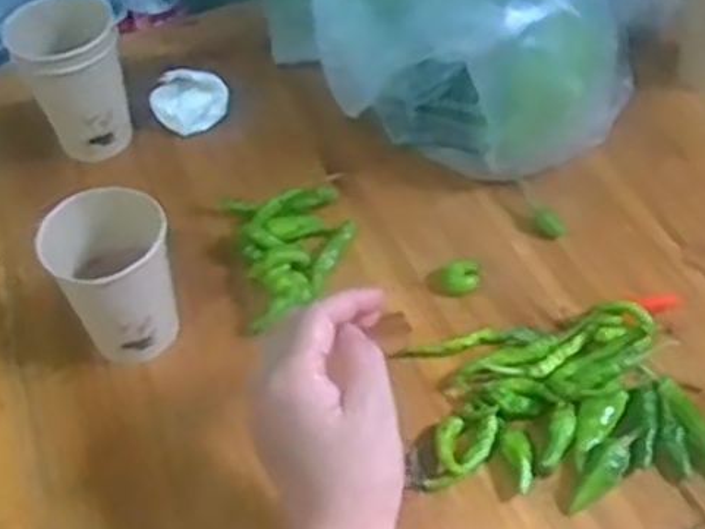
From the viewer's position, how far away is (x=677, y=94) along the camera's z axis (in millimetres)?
716

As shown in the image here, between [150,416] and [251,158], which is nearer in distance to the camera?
[150,416]

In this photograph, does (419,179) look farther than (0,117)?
No

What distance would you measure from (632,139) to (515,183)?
0.311 ft

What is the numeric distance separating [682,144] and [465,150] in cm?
15.3

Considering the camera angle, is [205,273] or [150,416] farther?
[205,273]

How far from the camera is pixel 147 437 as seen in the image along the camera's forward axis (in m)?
0.539

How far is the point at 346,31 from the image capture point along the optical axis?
0.701 metres

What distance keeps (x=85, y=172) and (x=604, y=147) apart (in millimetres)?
371

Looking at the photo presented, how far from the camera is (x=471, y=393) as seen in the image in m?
0.537

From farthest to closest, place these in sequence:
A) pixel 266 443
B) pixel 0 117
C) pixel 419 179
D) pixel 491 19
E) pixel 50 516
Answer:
1. pixel 0 117
2. pixel 419 179
3. pixel 491 19
4. pixel 50 516
5. pixel 266 443

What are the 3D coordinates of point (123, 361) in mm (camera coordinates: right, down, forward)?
(-139, 59, 576)

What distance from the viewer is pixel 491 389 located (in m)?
0.536

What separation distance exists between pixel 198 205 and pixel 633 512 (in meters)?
0.354

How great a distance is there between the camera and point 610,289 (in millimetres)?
598

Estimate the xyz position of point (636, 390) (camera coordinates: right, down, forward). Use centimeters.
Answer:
(15.5, 6.9, 52.4)

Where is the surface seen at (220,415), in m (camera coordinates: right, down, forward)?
(-0.076, 0.087, 0.546)

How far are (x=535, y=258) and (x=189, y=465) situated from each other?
0.846 feet

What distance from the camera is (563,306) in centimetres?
58.6

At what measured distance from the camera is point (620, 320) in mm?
555

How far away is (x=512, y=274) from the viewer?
0.617 metres

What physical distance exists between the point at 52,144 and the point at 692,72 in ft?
1.573

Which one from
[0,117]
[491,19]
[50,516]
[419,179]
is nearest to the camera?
[50,516]
